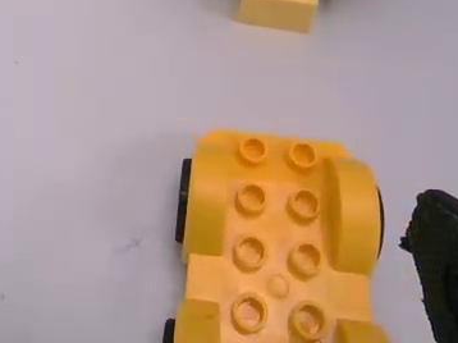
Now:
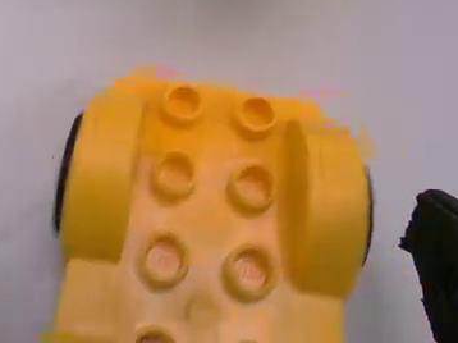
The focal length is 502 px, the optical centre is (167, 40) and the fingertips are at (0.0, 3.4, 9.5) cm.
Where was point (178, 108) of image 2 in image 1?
[250, 153]
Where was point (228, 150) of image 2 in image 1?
[286, 180]
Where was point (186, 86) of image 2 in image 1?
[254, 138]
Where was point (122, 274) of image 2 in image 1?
[224, 262]
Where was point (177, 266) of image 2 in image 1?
[259, 257]
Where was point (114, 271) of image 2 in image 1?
[219, 261]
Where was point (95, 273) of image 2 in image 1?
[206, 262]
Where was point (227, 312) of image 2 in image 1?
[294, 284]
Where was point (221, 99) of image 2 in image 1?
[279, 145]
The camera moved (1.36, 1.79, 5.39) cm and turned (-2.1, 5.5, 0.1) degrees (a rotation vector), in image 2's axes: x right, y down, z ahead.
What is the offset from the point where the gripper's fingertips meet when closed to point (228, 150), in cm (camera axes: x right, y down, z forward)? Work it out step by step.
Same point in image 1: (286, 180)
Lens distortion: small
Corrected for the turn = (286, 180) rotated by (2.1, -5.5, -0.1) degrees = (235, 158)
Shift in y = 158 − 150 = 8 px, too small to triangulate
Depth by eye ≈ 10.7 cm
Right of the camera = (x − centre x) × depth ÷ focal length = (228 − 167) × 10.7 ÷ 502 = 1.3 cm
Down from the camera = (y − centre y) × depth ÷ focal length = (150 − 40) × 10.7 ÷ 502 = 2.3 cm
Offset = (right, down, depth) − fingertips = (1.3, 2.3, 10.7) − (0.0, 3.4, 9.5) = (1.3, -1.1, 1.2) cm
If I closed now, would that point be between the fingertips? no
